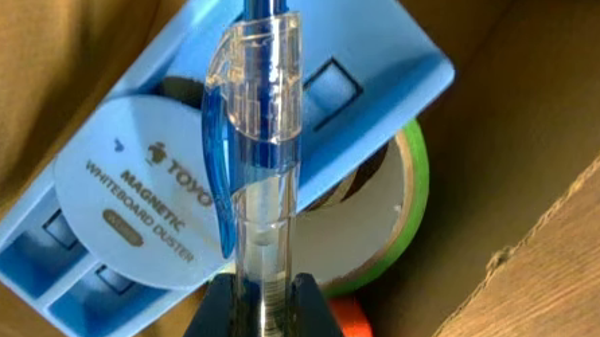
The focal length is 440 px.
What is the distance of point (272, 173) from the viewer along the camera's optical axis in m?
0.072

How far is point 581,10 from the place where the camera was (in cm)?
12.3

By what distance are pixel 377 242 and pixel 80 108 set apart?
122 mm

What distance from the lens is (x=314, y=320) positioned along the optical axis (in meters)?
0.073

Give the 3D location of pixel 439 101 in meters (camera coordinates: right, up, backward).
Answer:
(0.060, 0.029, -0.192)

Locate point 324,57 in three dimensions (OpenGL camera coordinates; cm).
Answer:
(0.6, 2.6, -10.1)

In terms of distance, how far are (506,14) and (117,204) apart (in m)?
0.158

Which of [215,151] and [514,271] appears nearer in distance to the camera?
[215,151]

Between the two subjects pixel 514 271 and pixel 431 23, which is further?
pixel 514 271

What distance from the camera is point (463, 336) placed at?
24.2 cm

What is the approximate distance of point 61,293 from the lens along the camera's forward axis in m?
0.130

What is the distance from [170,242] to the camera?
11.0cm

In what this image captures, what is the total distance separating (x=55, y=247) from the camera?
5.11 inches

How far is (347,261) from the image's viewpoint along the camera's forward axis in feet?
0.474

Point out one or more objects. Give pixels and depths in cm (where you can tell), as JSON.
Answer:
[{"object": "blue case", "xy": [369, 61], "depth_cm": 10.1}, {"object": "clear blue pen", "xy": [263, 153]}, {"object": "white magnet disc", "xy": [140, 202], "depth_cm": 10.6}, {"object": "green tape roll", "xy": [413, 188], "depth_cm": 12.6}]

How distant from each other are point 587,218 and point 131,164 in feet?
0.653

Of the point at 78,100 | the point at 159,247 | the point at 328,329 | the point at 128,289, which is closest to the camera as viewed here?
the point at 328,329
